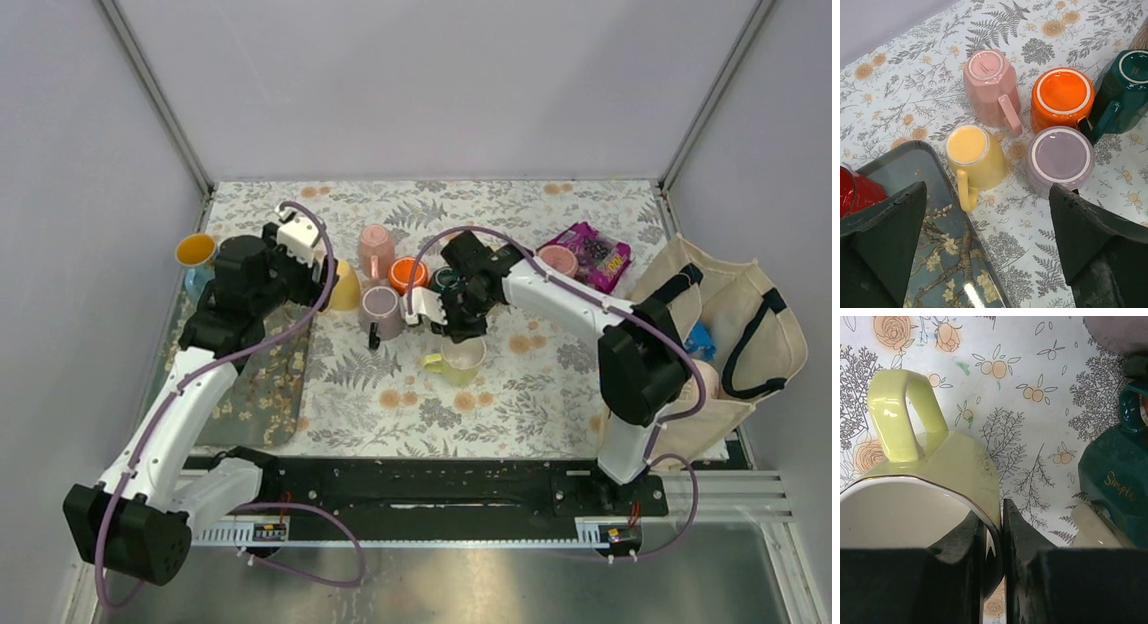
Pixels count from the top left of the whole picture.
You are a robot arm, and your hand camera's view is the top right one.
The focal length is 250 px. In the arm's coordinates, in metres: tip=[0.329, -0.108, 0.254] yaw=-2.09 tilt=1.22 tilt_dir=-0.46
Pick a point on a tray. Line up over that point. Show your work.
Tray: pixel (943, 256)
Spot straight below the gripper: (1014, 223)
Gap right in the picture ≈ -0.106 m
Gap up in the picture ≈ -0.047 m
Picture right, in the arm's axes = (cos(yaw), sin(yaw)) = (cos(-2.09), sin(-2.09)) = (-0.496, -0.868)
Picture up, in the arm's axes = (-sin(yaw), cos(yaw)) = (0.868, -0.496)
Move = gap right * picture right + gap up * picture up = -0.106 * (-0.496, -0.868) + (-0.047) * (0.868, -0.496) = (0.012, 0.115) m
New position = tip + move = (0.329, -0.108) + (0.012, 0.115) = (0.341, 0.007) m
Length of the move = sqrt(0.012^2 + 0.115^2) = 0.116 m
Lined up before moving (within 0.02 m)? 0.116 >= 0.02, so no
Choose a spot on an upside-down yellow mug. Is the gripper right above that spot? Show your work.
Upside-down yellow mug: pixel (972, 150)
Spot straight below the gripper: (1014, 223)
Gap right in the picture ≈ -0.042 m
Gap up in the picture ≈ 0.080 m
Picture right, in the arm's axes = (cos(yaw), sin(yaw)) = (cos(-2.09), sin(-2.09)) = (-0.496, -0.868)
Picture up, in the arm's axes = (-sin(yaw), cos(yaw)) = (0.868, -0.496)
Move = gap right * picture right + gap up * picture up = -0.042 * (-0.496, -0.868) + 0.080 * (0.868, -0.496) = (0.090, -0.003) m
New position = tip + move = (0.329, -0.108) + (0.090, -0.003) = (0.419, -0.111) m
Length of the move = sqrt(0.090^2 + (-0.003)^2) = 0.090 m
Lined up (within 0.02 m)? 0.090 >= 0.02, so no
